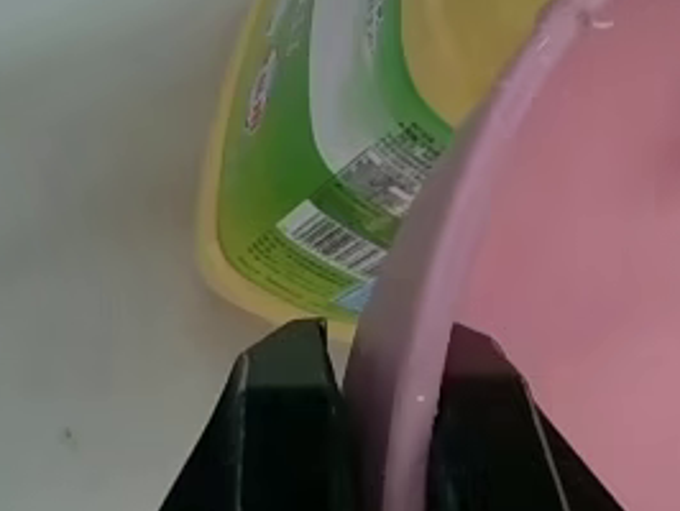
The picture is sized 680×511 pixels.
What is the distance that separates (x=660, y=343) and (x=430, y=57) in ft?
0.198

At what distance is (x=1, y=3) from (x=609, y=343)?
8.54 inches

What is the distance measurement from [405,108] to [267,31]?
0.299 feet

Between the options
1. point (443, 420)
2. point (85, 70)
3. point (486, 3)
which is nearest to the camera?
point (443, 420)

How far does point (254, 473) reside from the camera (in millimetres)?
66

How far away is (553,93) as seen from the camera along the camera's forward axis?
8.5cm

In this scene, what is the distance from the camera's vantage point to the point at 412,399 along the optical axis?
0.233ft

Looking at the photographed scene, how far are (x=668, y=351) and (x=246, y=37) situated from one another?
0.180m

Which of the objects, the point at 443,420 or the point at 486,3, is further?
the point at 486,3

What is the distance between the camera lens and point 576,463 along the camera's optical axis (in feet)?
0.230

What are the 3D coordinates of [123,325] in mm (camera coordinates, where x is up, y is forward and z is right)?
(-19, 270, -58)

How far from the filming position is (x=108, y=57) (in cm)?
29.2

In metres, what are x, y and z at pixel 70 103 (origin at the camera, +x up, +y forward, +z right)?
(0.043, 0.283, -0.076)

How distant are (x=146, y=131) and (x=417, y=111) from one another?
0.134 metres

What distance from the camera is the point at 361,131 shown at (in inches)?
7.49

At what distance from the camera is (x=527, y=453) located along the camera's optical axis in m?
0.070

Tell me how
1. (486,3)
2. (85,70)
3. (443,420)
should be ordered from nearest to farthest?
(443,420)
(486,3)
(85,70)

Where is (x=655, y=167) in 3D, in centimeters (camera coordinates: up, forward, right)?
(1.1, 12.3, 3.8)

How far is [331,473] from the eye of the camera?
66mm

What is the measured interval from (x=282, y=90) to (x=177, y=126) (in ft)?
0.248

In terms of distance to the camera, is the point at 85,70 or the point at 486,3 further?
the point at 85,70

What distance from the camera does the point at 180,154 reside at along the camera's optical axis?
0.955ft
